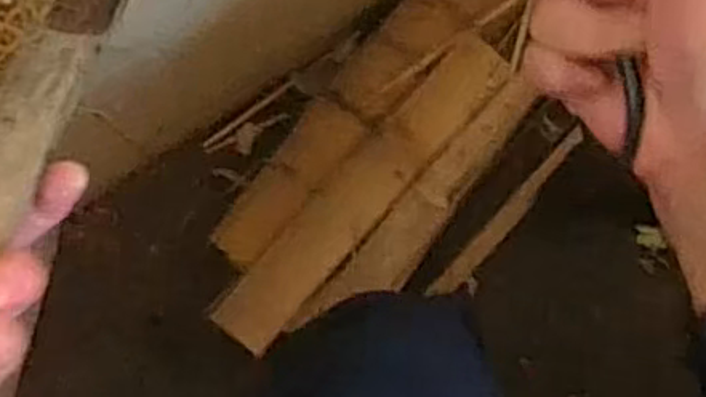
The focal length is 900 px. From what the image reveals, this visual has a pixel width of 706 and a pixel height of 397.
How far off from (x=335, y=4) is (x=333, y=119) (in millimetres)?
155

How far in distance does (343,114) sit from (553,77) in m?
0.555

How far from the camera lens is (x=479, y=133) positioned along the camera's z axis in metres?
0.905

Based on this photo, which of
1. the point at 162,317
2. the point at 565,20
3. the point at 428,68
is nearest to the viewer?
the point at 565,20

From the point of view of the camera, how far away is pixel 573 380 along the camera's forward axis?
963mm

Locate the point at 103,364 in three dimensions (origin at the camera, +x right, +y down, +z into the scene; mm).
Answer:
(-269, 179, 975)

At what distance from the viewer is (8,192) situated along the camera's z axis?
11.70 inches

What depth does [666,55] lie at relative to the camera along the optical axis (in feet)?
0.996

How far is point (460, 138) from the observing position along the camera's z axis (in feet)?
2.973

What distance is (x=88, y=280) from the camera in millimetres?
986

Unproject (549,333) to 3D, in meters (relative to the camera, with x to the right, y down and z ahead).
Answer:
(0.213, 0.146, 0.975)

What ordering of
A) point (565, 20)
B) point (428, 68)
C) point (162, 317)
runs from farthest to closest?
point (162, 317), point (428, 68), point (565, 20)

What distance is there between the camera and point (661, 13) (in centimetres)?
30.2

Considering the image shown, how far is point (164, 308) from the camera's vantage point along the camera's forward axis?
982 millimetres

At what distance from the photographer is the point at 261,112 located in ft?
3.292

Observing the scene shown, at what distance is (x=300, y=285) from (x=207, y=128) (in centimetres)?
22.2

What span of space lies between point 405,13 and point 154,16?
260mm

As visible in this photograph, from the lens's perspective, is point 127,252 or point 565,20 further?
point 127,252

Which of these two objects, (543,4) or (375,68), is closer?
(543,4)

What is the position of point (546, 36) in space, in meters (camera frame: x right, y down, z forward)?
(0.073, -0.062, 0.341)

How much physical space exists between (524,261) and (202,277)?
1.155 feet

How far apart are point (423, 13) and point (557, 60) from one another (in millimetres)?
584

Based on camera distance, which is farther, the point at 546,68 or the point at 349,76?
the point at 349,76
